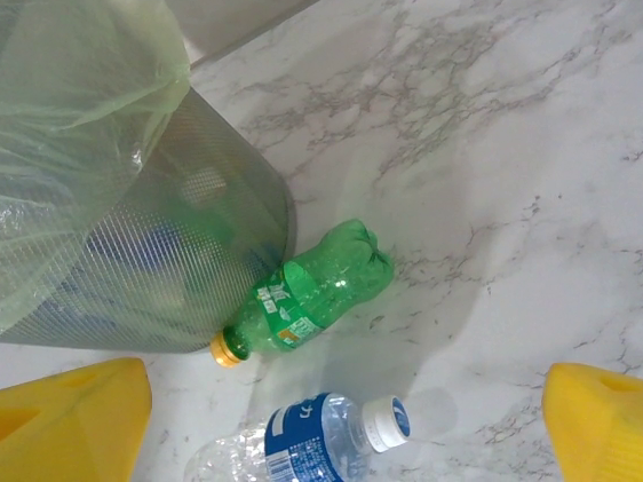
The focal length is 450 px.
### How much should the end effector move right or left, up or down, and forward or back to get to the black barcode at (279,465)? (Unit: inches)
1.7 left; 7.6 down; 4.8 forward

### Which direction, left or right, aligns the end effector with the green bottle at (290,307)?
left

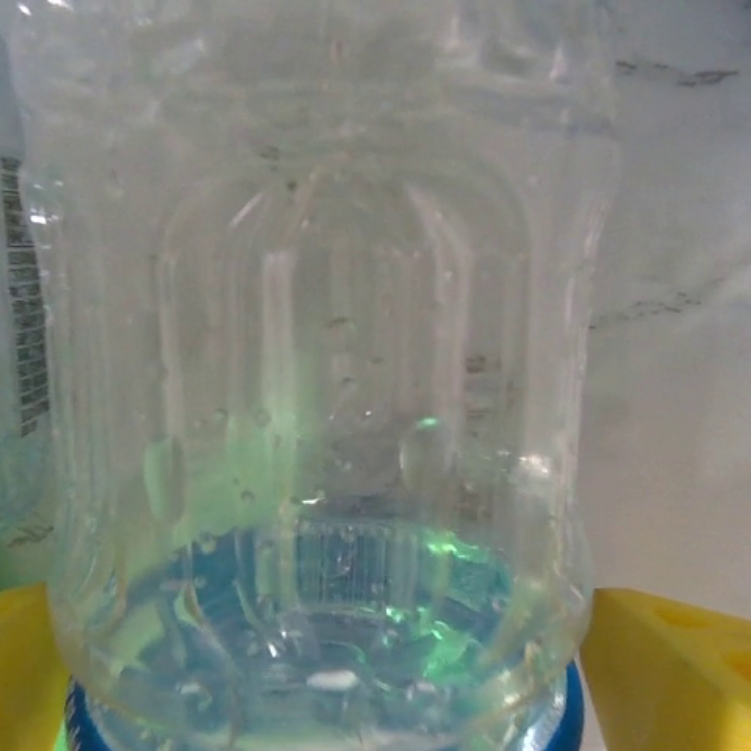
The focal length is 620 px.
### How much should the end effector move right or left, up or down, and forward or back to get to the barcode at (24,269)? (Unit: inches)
2.2 left; 1.7 up; 1.6 forward

